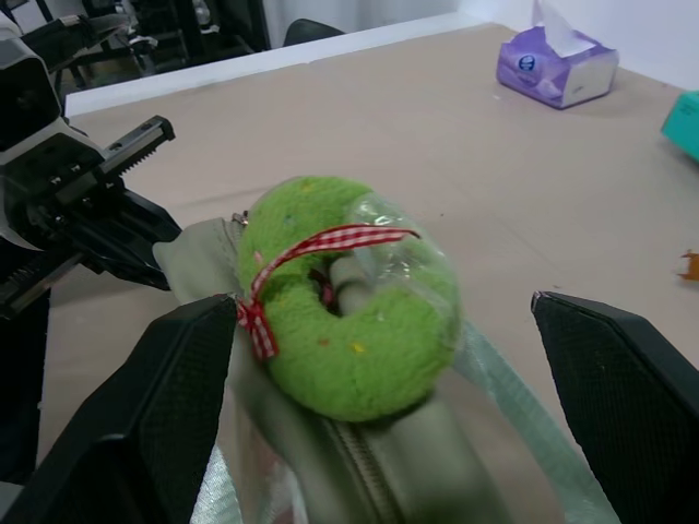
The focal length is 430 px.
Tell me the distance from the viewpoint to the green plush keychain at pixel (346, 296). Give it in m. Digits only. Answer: 0.121
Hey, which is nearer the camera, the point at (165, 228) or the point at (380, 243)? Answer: point at (380, 243)
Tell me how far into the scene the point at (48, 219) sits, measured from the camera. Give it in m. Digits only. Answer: 0.179
